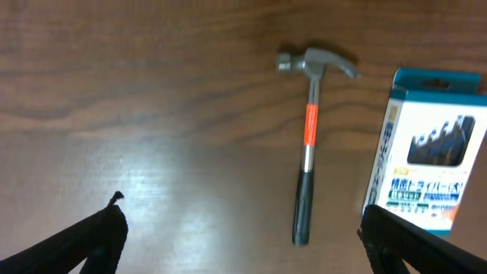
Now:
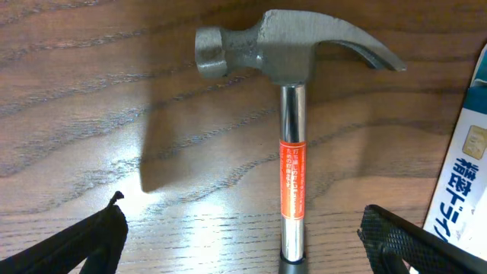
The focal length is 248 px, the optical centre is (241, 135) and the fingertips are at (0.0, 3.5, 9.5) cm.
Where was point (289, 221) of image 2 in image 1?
[308, 145]
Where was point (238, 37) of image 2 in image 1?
[296, 57]
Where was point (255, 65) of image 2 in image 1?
[301, 68]
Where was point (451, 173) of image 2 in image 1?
[384, 130]
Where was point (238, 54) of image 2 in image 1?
[295, 63]
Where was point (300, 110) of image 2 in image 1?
[317, 90]
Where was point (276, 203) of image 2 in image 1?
[300, 141]
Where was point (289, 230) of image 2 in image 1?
[307, 152]
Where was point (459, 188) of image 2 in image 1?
[386, 136]
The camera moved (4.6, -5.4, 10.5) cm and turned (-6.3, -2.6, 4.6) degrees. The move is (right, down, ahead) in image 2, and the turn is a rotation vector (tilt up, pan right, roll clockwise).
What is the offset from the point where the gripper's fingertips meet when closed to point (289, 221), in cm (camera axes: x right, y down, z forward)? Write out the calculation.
In image 1: (308, 145)
Lens distortion: small
Without the rotation = (308, 145) rotated by (6.3, 2.6, -4.6) degrees = (320, 112)
Disparity in y = 112 − 221 = -109 px
Pixels from centre = 112 − 135 = -23 px
Depth = (focal length × move down − pixels from centre × move ahead) / disparity = (248 × (-5.4) − (-23) × 10.5) / (-109) = (-1339.2 − (-241.5)) / (-109) = -1097.7 / (-109) = 10.1 cm
Right of the camera = (x − centre x) × depth / focal length = (289 − 241) × 10.1 / 248 = 2.0 cm
Down from the camera = (y − centre y) × depth / focal length = (221 − 135) × 10.1 / 248 = 3.5 cm
Offset = (right, down, depth) − fingertips = (2.0, 3.5, 10.1) − (0.0, 3.5, 9.5) = (2.0, 0.0, 0.6) cm
Would closing now pinch that exact spot? maybe
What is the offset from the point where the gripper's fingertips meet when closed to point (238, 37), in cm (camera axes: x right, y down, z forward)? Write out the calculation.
In image 1: (296, 57)
Lens distortion: small
Without the rotation = (296, 57) rotated by (6.3, 2.6, -4.6) degrees = (303, 20)
Disparity in x = 303 − 238 = 65 px
Pixels from centre = 303 − 241 = 62 px
Depth = (focal length × move right − pixels from centre × move ahead) / disparity = (248 × 4.6 − 62 × 10.5) / 65 = (1140.8 − 651) / 65 = 489.8 / 65 = 7.5 cm
Right of the camera = (x − centre x) × depth / focal length = (238 − 241) × 7.5 / 248 = -0.1 cm
Down from the camera = (y − centre y) × depth / focal length = (37 − 135) × 7.5 / 248 = -3.0 cm
Offset = (right, down, depth) − fingertips = (-0.1, -3.0, 7.5) − (0.0, 3.5, 9.5) = (-0.1, -6.5, -2.0) cm
Would closing now pinch that exact spot? no
